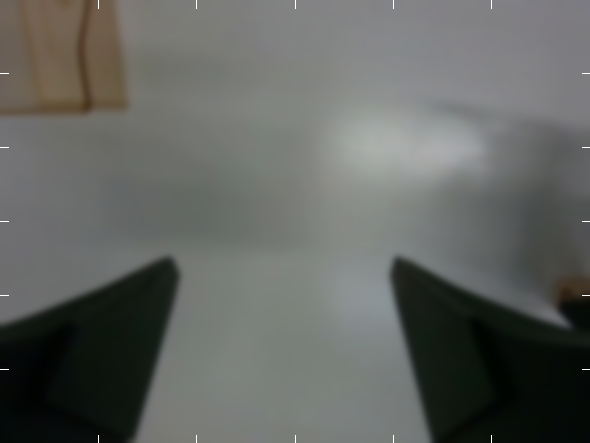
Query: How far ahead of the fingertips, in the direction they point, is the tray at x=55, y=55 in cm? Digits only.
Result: 18.3
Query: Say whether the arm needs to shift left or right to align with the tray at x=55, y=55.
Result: left
